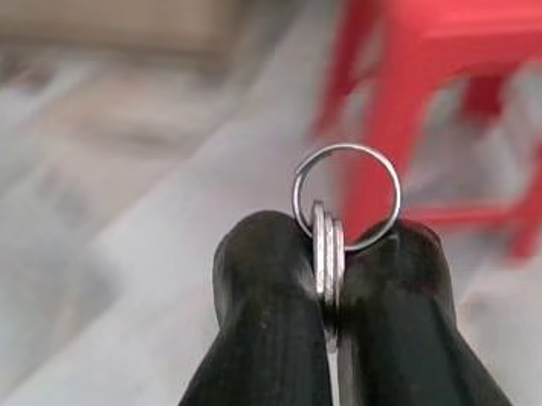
[INFO] proximity winner point column 338, row 272 vs point column 370, row 136: point column 338, row 272
[INFO] estimated depth of point column 86, row 209: 109.9 cm
[INFO] depth at point column 419, row 93: 77.2 cm
[INFO] point column 54, row 200 depth: 111.2 cm
